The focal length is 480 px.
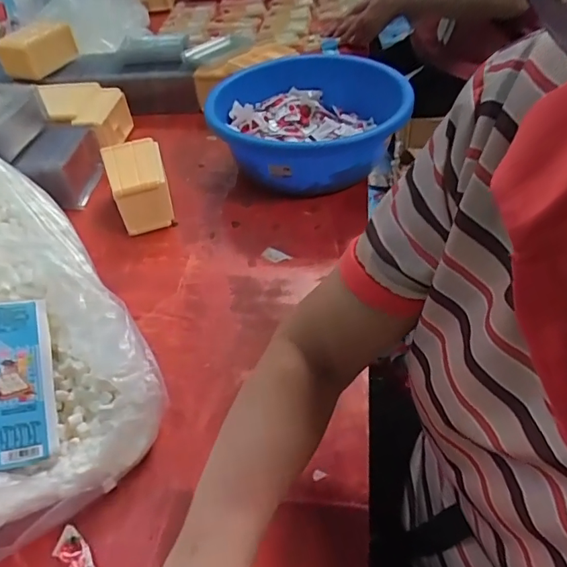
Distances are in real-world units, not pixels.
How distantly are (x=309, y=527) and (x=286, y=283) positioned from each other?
1.004ft

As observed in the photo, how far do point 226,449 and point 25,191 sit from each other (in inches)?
17.84

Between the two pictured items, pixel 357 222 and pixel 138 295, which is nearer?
pixel 138 295

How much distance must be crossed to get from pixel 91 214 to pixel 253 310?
32.8 centimetres

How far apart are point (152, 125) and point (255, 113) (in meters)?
0.223

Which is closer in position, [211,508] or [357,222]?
[211,508]

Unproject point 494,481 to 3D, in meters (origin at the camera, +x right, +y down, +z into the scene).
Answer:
(0.126, 0.119, 0.289)

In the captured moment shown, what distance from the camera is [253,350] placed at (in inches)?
22.47

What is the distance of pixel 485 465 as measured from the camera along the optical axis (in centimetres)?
29.2

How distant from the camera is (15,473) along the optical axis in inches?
16.69

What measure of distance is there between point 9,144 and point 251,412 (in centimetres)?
70.9

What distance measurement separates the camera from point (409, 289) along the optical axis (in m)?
0.319

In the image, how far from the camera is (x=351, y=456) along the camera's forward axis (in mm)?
469

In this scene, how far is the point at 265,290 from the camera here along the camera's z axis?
630mm

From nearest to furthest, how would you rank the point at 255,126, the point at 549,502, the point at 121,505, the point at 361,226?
the point at 549,502, the point at 121,505, the point at 361,226, the point at 255,126

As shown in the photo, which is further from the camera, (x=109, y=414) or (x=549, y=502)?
(x=109, y=414)

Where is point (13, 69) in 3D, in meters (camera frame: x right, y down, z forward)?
(-0.590, -0.467, 1.050)

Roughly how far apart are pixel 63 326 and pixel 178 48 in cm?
72.7

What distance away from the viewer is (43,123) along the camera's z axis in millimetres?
823

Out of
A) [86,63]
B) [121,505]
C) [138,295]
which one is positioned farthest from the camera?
[86,63]

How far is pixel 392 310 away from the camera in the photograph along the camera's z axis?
0.326 m

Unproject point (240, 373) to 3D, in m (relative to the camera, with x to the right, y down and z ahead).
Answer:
(-0.048, 0.101, 0.542)

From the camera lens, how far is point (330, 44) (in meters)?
1.202
